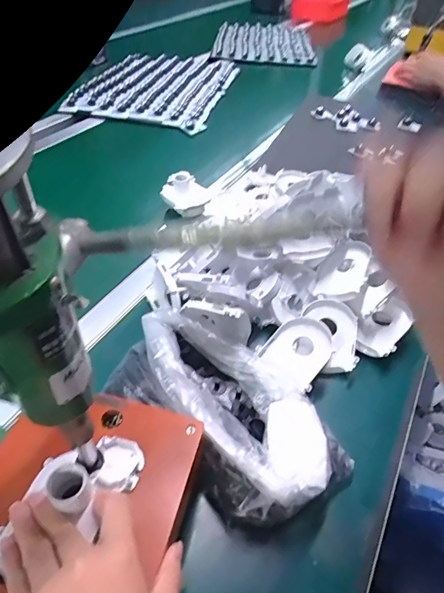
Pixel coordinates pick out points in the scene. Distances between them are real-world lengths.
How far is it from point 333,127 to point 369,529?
0.844 metres

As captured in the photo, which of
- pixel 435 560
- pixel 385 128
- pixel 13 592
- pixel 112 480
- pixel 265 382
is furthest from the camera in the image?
pixel 385 128

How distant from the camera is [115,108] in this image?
36.31 inches

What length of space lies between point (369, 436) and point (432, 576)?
0.345 metres

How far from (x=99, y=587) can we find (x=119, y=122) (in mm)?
908

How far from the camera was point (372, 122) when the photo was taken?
3.019 feet

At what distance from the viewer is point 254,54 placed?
1.271 m

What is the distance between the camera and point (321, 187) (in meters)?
0.541

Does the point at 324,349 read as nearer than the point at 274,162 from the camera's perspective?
Yes

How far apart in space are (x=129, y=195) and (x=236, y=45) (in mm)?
724

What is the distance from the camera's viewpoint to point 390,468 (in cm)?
38.5

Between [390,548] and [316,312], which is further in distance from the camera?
[390,548]

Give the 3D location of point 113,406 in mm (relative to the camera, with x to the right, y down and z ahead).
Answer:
(-93, 94, 344)

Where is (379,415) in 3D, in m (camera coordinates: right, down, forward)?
(0.166, 0.126, 0.425)

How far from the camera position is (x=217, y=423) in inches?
14.14

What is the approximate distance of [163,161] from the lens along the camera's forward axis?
91.6 cm

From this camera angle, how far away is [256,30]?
141.8 cm

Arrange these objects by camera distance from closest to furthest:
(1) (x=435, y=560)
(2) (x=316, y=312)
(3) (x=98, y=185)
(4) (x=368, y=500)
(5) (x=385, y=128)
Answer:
(4) (x=368, y=500), (2) (x=316, y=312), (1) (x=435, y=560), (3) (x=98, y=185), (5) (x=385, y=128)

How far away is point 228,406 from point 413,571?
42.0 centimetres

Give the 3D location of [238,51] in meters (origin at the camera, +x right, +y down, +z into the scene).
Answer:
(0.053, -0.774, 1.275)

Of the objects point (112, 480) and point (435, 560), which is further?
point (435, 560)

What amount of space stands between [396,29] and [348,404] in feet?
5.383

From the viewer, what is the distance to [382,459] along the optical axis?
0.390 metres
